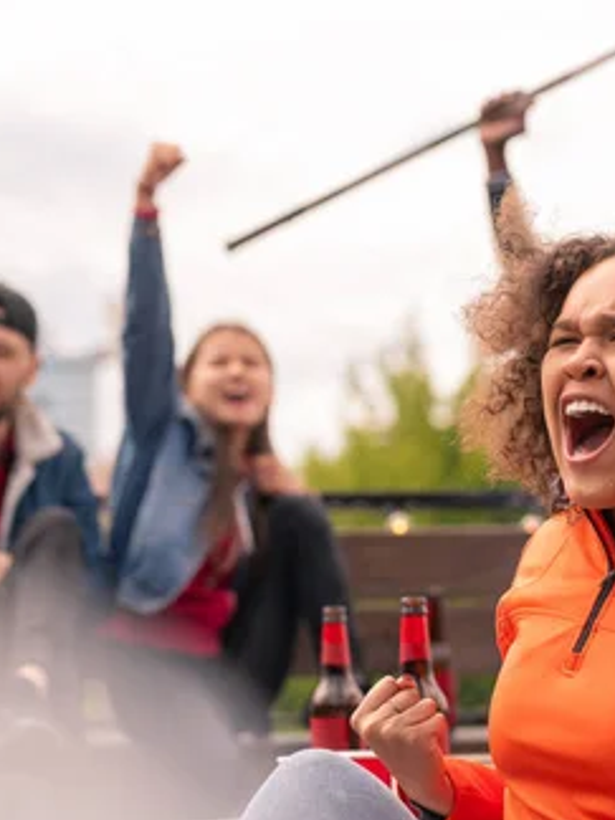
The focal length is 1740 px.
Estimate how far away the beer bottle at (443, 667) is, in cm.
432.0
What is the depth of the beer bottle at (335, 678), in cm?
302.9
